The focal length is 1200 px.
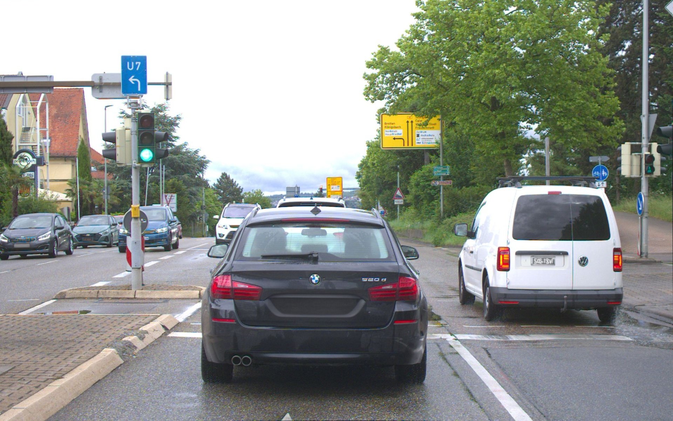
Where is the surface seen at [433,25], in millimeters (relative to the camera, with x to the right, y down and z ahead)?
(4366, -7918, 52980)

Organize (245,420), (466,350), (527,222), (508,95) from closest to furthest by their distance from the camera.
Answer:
(245,420), (466,350), (527,222), (508,95)

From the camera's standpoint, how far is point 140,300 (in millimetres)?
18525

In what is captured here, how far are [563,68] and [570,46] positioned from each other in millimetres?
3078

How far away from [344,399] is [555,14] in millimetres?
42658

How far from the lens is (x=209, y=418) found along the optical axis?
28.3 feet

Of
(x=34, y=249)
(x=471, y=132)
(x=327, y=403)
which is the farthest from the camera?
(x=471, y=132)

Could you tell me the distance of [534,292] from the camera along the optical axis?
1485 centimetres

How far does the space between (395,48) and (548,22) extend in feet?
27.8

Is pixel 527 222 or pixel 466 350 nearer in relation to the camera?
pixel 466 350

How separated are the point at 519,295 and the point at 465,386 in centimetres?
515

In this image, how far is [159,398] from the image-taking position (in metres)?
9.26

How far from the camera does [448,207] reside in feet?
190

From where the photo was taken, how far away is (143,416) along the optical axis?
8.51 meters

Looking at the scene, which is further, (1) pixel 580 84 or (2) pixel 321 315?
(1) pixel 580 84

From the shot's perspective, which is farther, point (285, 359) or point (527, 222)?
point (527, 222)

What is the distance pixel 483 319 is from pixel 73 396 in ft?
26.7

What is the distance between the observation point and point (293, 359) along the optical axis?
8724 millimetres

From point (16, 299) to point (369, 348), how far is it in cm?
1195

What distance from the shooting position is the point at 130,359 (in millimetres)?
11330

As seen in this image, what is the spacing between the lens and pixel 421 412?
8728mm

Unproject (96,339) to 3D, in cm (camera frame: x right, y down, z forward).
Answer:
(-243, 135, 1230)

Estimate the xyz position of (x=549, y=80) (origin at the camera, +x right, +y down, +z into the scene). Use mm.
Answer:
(9027, -5248, 50498)
